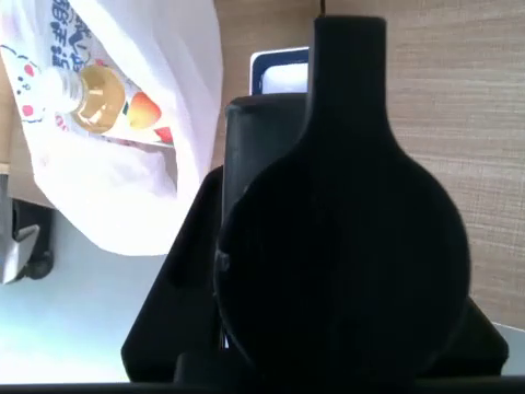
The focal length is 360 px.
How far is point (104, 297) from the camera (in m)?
1.62
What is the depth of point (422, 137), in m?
0.32
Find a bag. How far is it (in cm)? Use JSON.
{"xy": [108, 180], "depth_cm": 40.3}
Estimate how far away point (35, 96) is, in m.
0.35
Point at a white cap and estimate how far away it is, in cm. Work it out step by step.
Pixel: (62, 91)
Edges: (60, 112), (64, 69)
Size in the image = √((64 - 60)² + (112 - 69)²) = 43 px
Real size ≈ 3.8 cm
Depth = focal length × real size / size in the image = 360 × 3.8 / 43 = 31.8 cm
